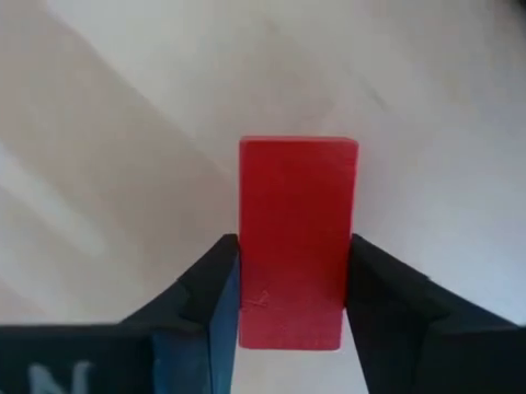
Q1. Edge to edge, how wide is the red block at <297, 187>?
(a) 0.4 cm
(b) 1.5 cm
(c) 2.9 cm
(d) 0.8 cm
A1. c

Q2. How far does the red block at <297, 187> extend at its longest?
(a) 4.0 cm
(b) 5.9 cm
A2. b

Q3. How far does the red block at <297, 187> lie from the point of view of this shot?
(a) 12.8 cm
(b) 9.1 cm
A3. b

